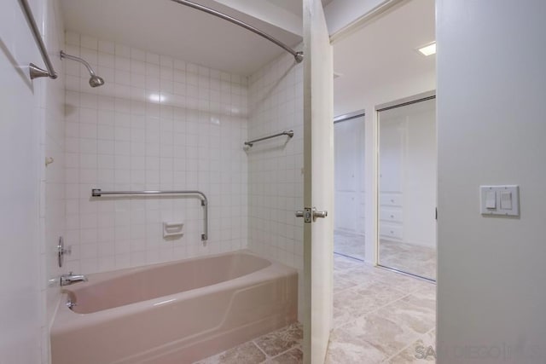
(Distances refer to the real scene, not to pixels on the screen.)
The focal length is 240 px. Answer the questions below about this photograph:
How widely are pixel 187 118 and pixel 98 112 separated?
681 millimetres

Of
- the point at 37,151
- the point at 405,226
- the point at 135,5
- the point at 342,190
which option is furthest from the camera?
the point at 342,190

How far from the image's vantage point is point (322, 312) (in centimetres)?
132

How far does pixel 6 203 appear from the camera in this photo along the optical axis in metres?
0.69

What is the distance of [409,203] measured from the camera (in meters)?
3.88

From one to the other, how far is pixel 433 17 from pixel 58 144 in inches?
108

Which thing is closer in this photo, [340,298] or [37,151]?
[37,151]

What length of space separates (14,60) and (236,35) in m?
1.45

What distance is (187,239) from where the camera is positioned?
7.39ft

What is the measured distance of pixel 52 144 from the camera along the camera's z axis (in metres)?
1.29

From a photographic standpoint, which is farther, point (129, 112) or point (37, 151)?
point (129, 112)

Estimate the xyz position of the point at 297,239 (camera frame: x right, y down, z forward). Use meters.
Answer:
(0.20, 0.47, 1.96)

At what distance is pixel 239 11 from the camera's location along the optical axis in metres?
1.59

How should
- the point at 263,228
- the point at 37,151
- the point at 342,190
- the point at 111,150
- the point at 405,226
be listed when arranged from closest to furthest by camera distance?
1. the point at 37,151
2. the point at 111,150
3. the point at 263,228
4. the point at 405,226
5. the point at 342,190

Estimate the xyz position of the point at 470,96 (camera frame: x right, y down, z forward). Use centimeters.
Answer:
(75, -32, 91)

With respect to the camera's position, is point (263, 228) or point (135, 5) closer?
point (135, 5)

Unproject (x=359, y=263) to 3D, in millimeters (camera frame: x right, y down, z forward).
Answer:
(1111, 1051, 3072)

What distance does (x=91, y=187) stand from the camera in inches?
73.2

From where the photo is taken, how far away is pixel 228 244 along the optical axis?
2.47 metres

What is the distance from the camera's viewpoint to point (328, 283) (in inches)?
61.9

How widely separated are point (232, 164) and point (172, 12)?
53.0 inches

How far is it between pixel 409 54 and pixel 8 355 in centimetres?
315

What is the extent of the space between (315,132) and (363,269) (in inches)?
91.7
